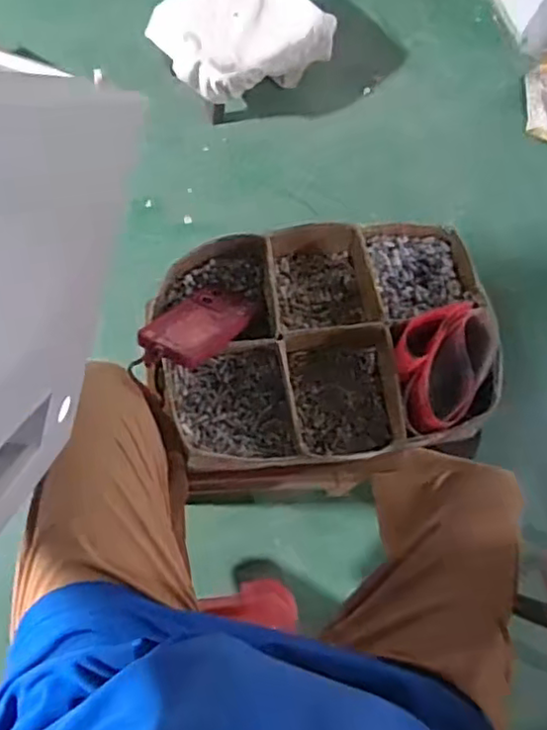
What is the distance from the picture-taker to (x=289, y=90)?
54.58 inches

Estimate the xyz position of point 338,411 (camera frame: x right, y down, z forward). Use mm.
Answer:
(76, 52, 778)

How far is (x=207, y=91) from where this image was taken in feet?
3.992

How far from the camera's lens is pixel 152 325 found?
68.8cm

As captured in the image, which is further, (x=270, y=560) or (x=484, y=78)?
(x=484, y=78)

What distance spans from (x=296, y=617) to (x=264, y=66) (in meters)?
1.000

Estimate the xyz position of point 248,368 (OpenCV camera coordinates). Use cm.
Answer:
(-3.3, -0.1, 74.0)

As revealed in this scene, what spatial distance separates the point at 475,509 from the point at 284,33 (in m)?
0.973

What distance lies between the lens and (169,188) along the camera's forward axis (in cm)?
126.7

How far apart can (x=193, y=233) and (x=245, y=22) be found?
0.433 m

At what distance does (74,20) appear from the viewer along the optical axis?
4.445 feet

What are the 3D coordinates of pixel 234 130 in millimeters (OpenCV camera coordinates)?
(-89, -525, 1338)

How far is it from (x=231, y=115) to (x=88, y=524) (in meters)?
1.037

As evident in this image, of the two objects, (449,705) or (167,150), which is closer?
(449,705)

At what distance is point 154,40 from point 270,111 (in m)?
0.302

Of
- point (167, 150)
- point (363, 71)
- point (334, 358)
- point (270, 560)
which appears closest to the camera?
point (334, 358)

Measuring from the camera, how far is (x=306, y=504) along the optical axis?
114.5 cm

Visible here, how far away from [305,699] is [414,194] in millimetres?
1122

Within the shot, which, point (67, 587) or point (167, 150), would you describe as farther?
point (167, 150)

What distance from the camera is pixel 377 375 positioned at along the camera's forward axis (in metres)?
0.785

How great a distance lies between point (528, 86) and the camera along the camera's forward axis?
55.97 inches

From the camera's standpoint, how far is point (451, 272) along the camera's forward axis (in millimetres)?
811

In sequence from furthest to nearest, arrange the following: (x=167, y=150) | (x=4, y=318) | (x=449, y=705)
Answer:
1. (x=167, y=150)
2. (x=449, y=705)
3. (x=4, y=318)
